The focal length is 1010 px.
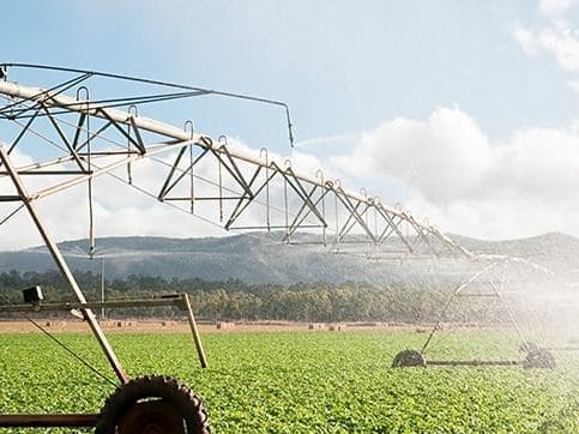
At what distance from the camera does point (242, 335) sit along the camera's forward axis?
68022mm

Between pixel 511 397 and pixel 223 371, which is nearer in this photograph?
pixel 511 397

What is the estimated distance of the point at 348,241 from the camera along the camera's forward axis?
1013 inches

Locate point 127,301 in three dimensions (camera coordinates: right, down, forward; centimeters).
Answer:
(-208, 108, 1304)

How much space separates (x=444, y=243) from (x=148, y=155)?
54.6ft

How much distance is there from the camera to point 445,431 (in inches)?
625

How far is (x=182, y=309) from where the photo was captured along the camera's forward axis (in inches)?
569

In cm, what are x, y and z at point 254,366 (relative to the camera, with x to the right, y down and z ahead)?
(-114, 490, 3340)

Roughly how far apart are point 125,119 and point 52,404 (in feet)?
27.1

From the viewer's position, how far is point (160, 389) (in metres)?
13.3

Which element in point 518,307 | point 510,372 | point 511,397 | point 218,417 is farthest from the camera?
point 518,307

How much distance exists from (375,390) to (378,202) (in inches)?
225

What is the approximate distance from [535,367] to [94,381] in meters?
13.5

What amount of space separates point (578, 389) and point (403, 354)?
7.99 m

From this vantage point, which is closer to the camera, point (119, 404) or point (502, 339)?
point (119, 404)

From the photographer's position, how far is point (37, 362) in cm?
3620

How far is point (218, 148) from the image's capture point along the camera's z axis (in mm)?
18193

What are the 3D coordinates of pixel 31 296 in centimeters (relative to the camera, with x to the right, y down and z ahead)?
(-348, 108, 1374)

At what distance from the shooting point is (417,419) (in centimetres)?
1707

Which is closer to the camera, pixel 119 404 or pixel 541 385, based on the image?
pixel 119 404

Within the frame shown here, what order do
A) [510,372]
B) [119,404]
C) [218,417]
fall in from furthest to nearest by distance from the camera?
[510,372] > [218,417] > [119,404]

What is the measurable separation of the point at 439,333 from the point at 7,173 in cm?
5863

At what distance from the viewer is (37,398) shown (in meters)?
22.8
